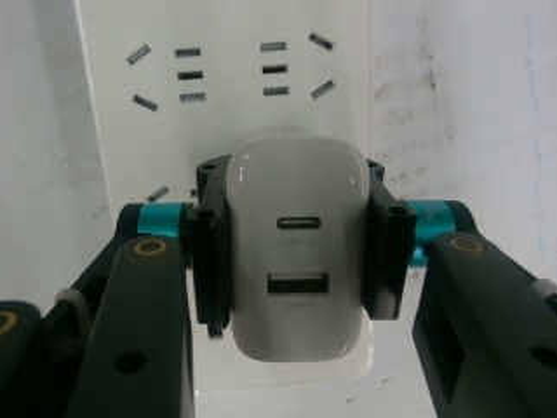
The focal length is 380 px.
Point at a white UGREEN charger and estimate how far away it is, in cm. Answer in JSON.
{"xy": [298, 171], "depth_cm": 9.0}
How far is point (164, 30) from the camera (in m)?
0.11
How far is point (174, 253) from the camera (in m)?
0.08
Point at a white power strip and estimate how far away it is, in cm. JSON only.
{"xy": [211, 70], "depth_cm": 10.9}
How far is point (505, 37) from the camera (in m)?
0.14
